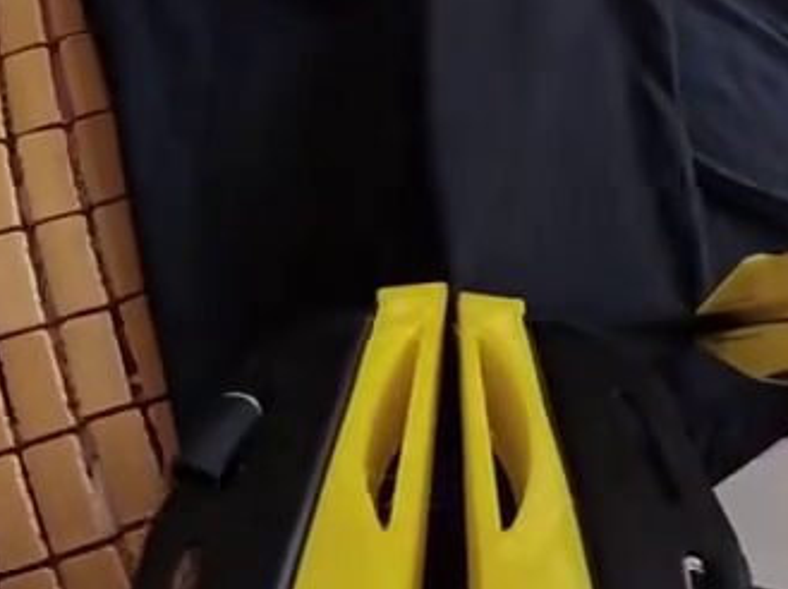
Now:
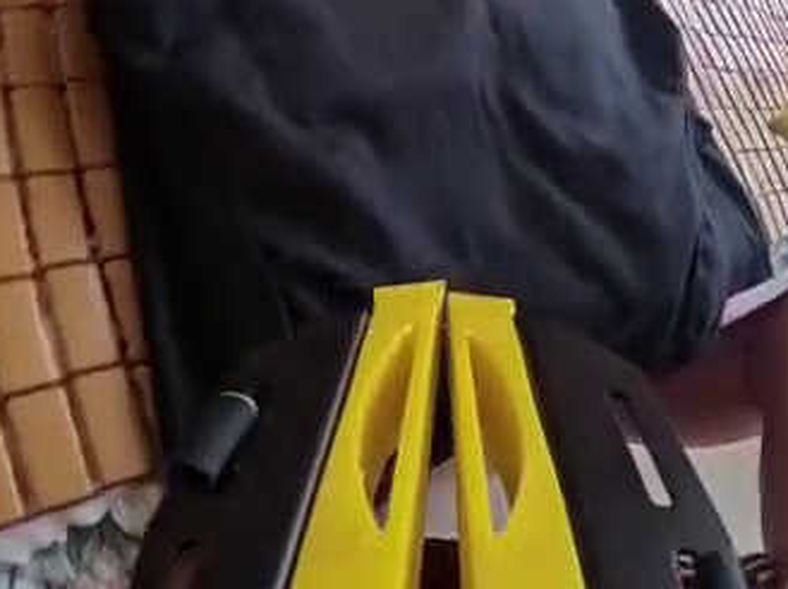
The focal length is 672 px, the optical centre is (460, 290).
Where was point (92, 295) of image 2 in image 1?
[135, 446]
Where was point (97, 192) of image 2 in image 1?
[131, 325]
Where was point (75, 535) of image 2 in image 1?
out of view
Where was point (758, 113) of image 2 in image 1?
out of view
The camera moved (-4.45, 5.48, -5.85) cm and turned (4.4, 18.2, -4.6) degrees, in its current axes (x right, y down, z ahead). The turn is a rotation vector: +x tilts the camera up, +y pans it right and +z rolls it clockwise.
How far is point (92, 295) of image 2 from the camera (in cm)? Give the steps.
Match in image 1: (135, 446)
Lens distortion: too large to triangulate
Depth by eye: about 22.1 cm
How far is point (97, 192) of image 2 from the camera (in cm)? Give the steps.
Match in image 1: (131, 325)
Lens distortion: too large to triangulate
Depth by eye: about 23.4 cm
